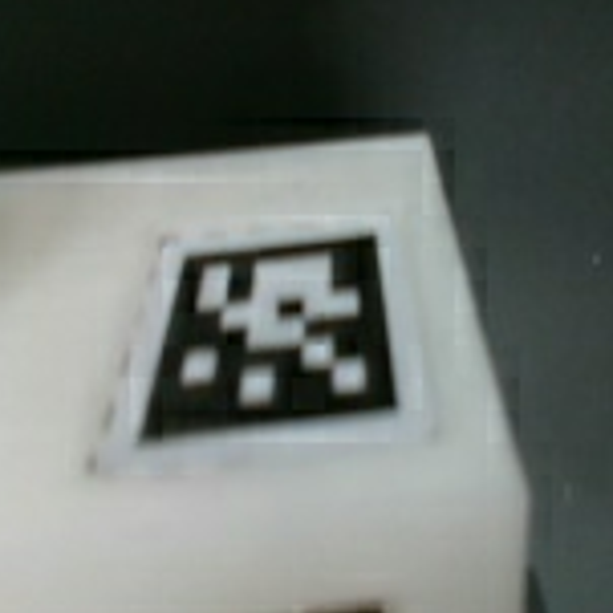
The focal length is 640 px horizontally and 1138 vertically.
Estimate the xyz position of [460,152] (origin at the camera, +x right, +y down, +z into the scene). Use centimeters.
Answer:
(2.5, -1.4, 10.4)

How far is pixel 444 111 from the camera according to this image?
102mm

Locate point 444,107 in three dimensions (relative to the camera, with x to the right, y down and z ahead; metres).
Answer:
(0.022, -0.018, 0.102)

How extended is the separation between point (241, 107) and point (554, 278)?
5.8 centimetres

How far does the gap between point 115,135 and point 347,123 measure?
0.034 metres

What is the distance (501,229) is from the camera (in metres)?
0.108

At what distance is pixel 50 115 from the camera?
95 mm

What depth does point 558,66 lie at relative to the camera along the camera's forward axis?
0.102 m

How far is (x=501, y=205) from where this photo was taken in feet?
0.351

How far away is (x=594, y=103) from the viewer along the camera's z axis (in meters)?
0.105

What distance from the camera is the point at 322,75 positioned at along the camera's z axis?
0.098 meters

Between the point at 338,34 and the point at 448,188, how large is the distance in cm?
2.4

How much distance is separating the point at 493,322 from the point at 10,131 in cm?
7.9

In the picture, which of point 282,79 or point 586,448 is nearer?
point 282,79

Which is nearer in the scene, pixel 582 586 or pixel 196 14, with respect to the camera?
pixel 196 14

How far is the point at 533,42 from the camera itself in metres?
0.101

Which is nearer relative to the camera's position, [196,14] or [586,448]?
[196,14]

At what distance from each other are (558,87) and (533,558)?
2.14 inches

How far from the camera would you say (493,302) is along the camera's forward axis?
111mm

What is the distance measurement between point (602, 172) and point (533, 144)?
0.014 m

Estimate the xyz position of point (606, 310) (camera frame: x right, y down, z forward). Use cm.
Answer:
(5.6, 0.0, 11.5)
